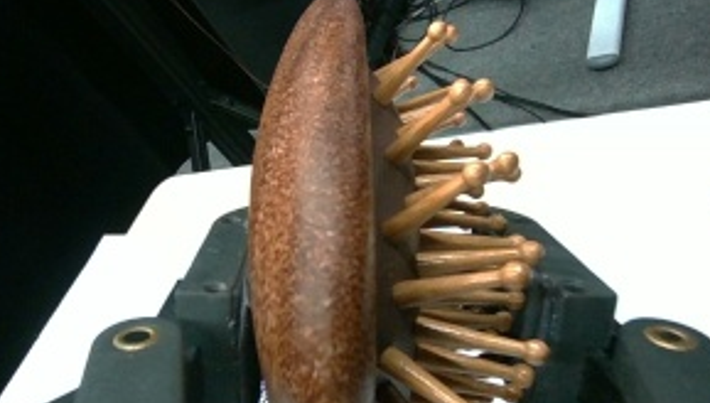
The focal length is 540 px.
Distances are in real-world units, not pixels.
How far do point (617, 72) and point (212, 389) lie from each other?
4.355 feet

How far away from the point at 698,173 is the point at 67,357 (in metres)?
0.479

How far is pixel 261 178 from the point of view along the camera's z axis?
0.068 m

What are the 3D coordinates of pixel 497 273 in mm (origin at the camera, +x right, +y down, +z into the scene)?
(20, 11, 78)

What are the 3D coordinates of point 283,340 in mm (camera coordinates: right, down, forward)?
(-8, 16, 62)

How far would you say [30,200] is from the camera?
46.87 inches

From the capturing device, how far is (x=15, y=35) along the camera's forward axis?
1162 mm

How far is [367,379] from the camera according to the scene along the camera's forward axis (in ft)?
0.208

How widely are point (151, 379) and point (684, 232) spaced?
0.893 feet

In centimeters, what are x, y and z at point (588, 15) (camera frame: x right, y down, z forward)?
(58.5, -46.6, 138.8)

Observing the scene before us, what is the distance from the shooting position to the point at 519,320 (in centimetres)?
8.2

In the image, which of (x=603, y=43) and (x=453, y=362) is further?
(x=603, y=43)

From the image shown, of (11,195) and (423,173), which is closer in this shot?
(423,173)

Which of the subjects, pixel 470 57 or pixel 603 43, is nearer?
pixel 603 43

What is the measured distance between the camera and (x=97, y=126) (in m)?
1.345

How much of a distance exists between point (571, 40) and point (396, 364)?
1.447 m

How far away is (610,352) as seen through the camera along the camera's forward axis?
0.250 feet

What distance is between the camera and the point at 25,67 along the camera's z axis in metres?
1.179

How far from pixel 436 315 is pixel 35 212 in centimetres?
135.4

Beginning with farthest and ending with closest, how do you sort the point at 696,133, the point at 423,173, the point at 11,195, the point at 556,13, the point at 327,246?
1. the point at 556,13
2. the point at 11,195
3. the point at 696,133
4. the point at 423,173
5. the point at 327,246

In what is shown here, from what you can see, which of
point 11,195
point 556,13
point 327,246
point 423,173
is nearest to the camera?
point 327,246

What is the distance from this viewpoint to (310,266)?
0.062 meters

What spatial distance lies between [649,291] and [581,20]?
1.310m
